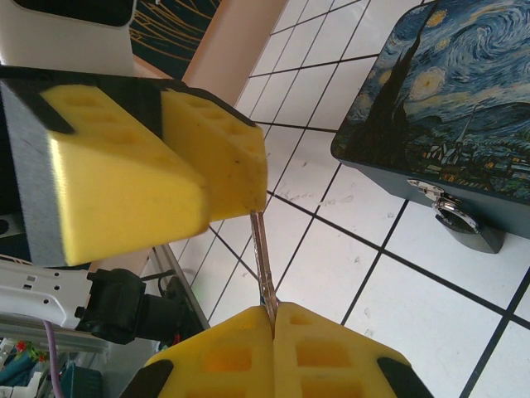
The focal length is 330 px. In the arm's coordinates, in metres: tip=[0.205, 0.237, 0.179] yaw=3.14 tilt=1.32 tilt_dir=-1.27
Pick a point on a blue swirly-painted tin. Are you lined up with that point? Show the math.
Blue swirly-painted tin: pixel (448, 109)
Spot straight below the gripper: (511, 397)
Error right in the picture: about 0.058 m, ignoring height (the point only appears left of the landing spot because of the viewpoint)
Error up in the picture: about 0.124 m
Picture right, in the arm's axes = (cos(yaw), sin(yaw)) = (cos(3.14), sin(3.14)) = (-1.000, 0.002)
Picture up, in the arm's axes = (-sin(yaw), cos(yaw)) = (-0.002, -1.000)
Move = error right * picture right + error up * picture up = 0.058 * (-1.000, 0.002) + 0.124 * (-0.002, -1.000) = (-0.058, -0.124) m
New position = tip + move = (0.205, 0.237) + (-0.058, -0.124) = (0.147, 0.113) m
Distance to move = sqrt((-0.058)^2 + (-0.124)^2) = 0.137 m
Lined up (within 0.02 m)? 0.137 >= 0.02, so no
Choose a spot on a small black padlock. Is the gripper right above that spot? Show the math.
Small black padlock: pixel (464, 223)
Spot straight below the gripper: (511, 397)
Error right in the picture: about 0.028 m, ignoring height (the point only appears left of the landing spot because of the viewpoint)
Error up in the picture: about 0.083 m
Picture right, in the arm's axes = (cos(yaw), sin(yaw)) = (cos(3.14), sin(3.14)) = (-1.000, 0.002)
Picture up, in the arm's axes = (-sin(yaw), cos(yaw)) = (-0.002, -1.000)
Move = error right * picture right + error up * picture up = 0.028 * (-1.000, 0.002) + 0.083 * (-0.002, -1.000) = (-0.028, -0.083) m
New position = tip + move = (0.205, 0.237) + (-0.028, -0.083) = (0.177, 0.154) m
Distance to move = sqrt((-0.028)^2 + (-0.083)^2) = 0.088 m
Lined up (within 0.02 m)? 0.088 >= 0.02, so no
